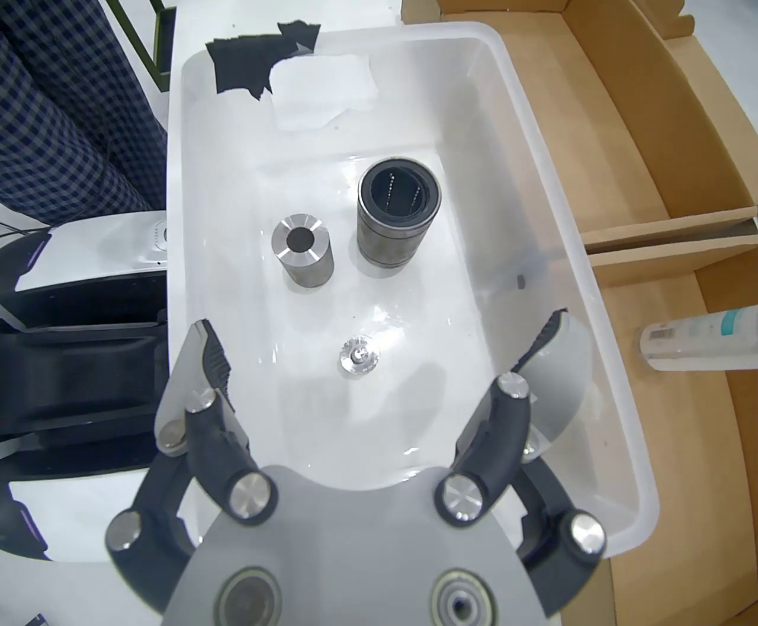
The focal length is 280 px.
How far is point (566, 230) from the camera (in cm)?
14.1
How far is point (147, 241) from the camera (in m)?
0.484
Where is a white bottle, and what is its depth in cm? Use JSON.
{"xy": [670, 342], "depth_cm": 19.2}
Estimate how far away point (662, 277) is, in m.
0.232
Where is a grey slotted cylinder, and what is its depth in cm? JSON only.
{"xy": [301, 244], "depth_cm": 19.3}
